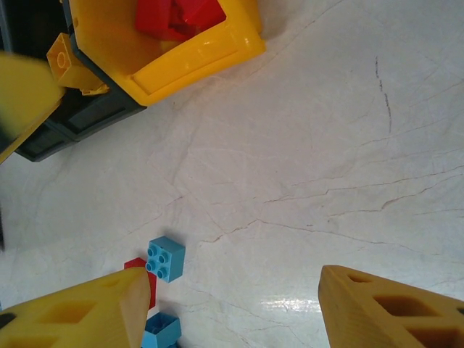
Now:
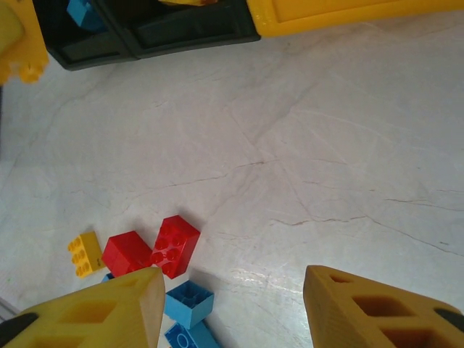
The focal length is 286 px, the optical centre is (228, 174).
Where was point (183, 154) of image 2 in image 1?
[130, 205]
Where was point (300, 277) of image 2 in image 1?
[231, 283]
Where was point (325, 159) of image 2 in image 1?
[218, 182]
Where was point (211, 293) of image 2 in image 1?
[176, 318]
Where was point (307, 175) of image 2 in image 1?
[211, 198]
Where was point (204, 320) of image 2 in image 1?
[176, 344]
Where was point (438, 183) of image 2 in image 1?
[291, 180]
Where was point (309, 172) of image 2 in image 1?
[212, 195]
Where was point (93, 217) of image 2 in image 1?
[81, 279]
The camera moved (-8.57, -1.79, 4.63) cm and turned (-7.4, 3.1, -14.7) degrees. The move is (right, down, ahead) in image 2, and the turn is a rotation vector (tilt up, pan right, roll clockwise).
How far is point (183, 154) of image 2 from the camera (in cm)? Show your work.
Same point in image 1: (130, 205)
Lens distortion: small
Without the rotation = (130, 205) rotated by (7.4, -3.1, 14.7) degrees = (112, 140)
Shift in x = 112 - 183 = -71 px
Pixels from centre = 112 - 228 = -116 px
Depth = (focal length × move right - pixels from centre × move ahead) / shift = (286 × (-8.57) - (-116) × 4.63) / (-71) = (-2451.02 - (-537.08)) / (-71) = -1913.94 / (-71) = 27.0 cm
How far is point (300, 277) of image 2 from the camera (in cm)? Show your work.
Same point in image 1: (231, 283)
Lens distortion: small
Without the rotation = (231, 283) rotated by (7.4, -3.1, 14.7) degrees = (194, 239)
Shift in x = 194 - 300 = -106 px
Pixels from centre = 194 - 228 = -34 px
Depth = (focal length × move right - pixels from centre × move ahead) / shift = (286 × (-8.57) - (-34) × 4.63) / (-106) = (-2451.02 - (-157.42)) / (-106) = -2293.6 / (-106) = 21.6 cm
